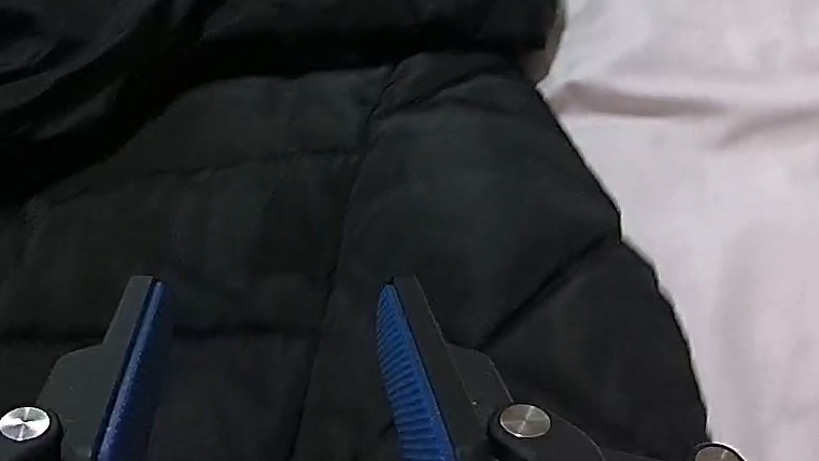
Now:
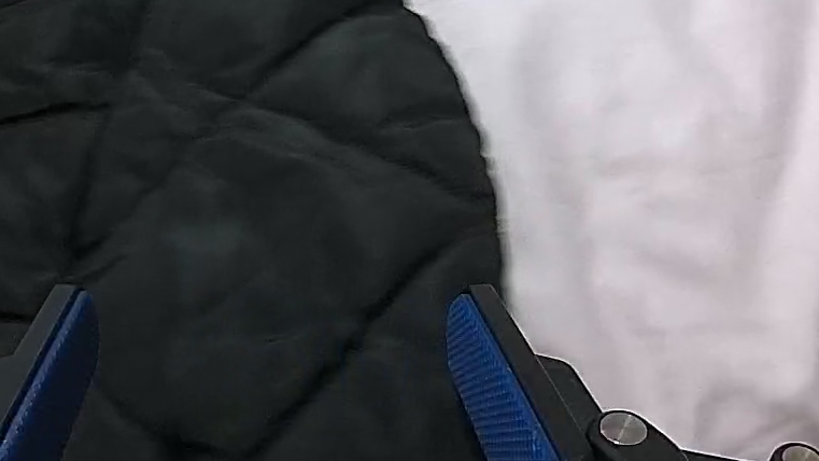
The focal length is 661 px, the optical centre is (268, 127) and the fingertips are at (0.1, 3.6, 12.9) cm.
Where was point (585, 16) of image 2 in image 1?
[779, 245]
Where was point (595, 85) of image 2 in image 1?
[787, 326]
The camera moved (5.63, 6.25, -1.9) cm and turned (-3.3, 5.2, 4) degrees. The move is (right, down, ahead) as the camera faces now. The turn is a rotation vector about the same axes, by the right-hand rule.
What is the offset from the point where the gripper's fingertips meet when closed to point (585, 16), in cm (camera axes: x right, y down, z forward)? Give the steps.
In image 1: (779, 245)
Lens distortion: too large to triangulate
Estimated depth ≈ 23.7 cm
Right of the camera ≈ 12.5 cm
Down from the camera ≈ -4.4 cm
Offset = (right, down, depth) - fingertips = (12.5, -4.4, 23.7) - (0.1, 3.6, 12.9) = (12.4, -8.0, 10.8) cm
If I closed now, would that point be between the fingertips? no
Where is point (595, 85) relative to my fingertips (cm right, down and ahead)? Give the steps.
In image 1: (787, 326)
Lens distortion: too large to triangulate
Estimated depth ≈ 21.6 cm
Right of the camera ≈ 11.7 cm
Down from the camera ≈ -1.5 cm
Offset = (right, down, depth) - fingertips = (11.7, -1.5, 21.6) - (0.1, 3.6, 12.9) = (11.6, -5.1, 8.7) cm
If I closed now, would that point be between the fingertips? no
